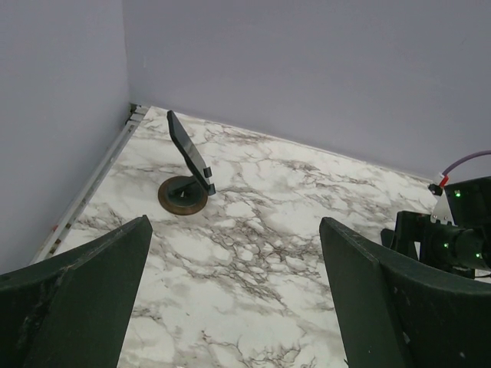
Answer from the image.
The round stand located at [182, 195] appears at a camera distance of 56.5 cm.
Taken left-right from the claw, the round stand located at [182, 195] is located 11.5 cm left.
